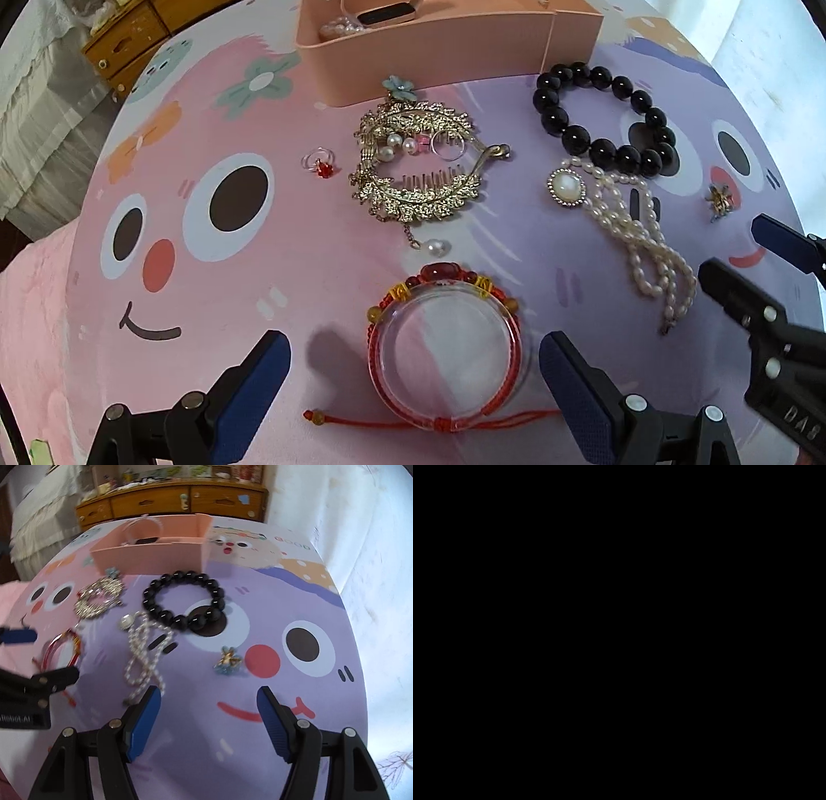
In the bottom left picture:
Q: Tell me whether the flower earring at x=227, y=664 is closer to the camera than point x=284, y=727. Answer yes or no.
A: No
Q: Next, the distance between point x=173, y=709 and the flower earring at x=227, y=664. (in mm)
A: Somewhere around 56 mm.
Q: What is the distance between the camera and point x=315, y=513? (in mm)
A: Its depth is about 288 mm.
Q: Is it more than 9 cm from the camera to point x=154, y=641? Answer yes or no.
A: Yes
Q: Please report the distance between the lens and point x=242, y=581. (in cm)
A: 21.6 cm.
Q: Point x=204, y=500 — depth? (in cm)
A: Approximately 66.9 cm.
